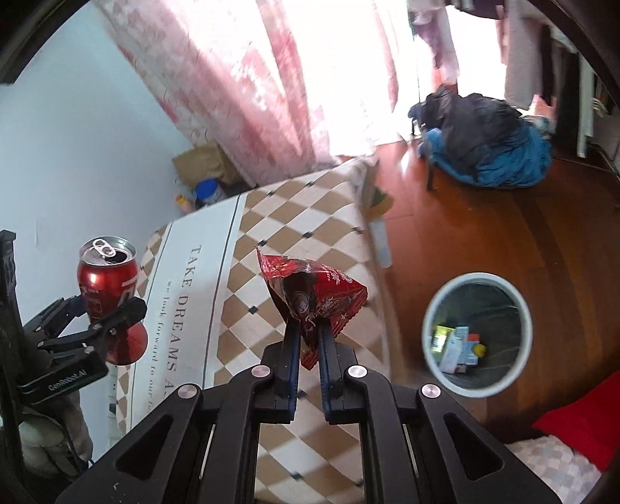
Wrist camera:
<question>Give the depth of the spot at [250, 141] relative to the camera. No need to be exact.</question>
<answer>84cm</answer>
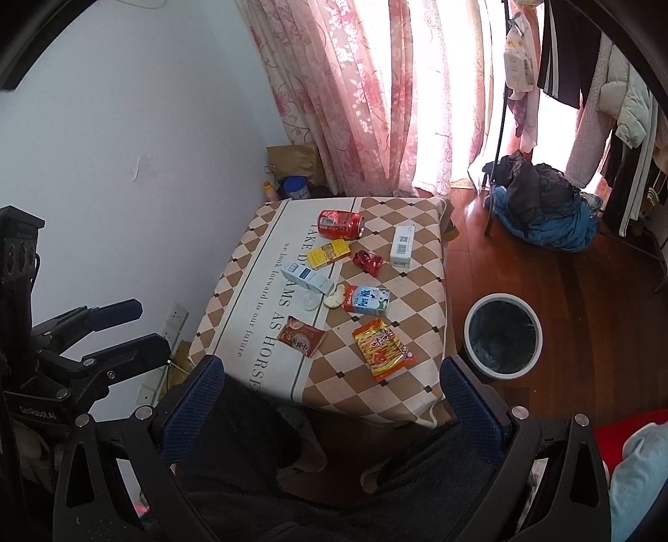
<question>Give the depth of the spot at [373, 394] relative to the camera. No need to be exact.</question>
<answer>43cm</answer>
